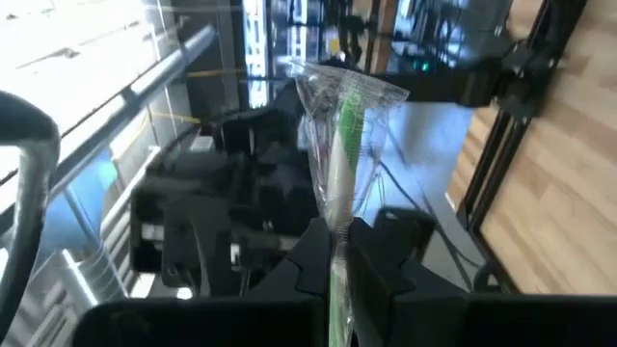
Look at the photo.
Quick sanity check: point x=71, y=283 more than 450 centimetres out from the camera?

No.

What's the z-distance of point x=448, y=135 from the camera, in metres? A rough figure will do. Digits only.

2.70

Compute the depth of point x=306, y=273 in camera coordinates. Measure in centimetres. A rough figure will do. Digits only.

7

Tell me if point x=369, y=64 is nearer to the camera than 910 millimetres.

No.

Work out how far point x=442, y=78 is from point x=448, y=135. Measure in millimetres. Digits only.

2367

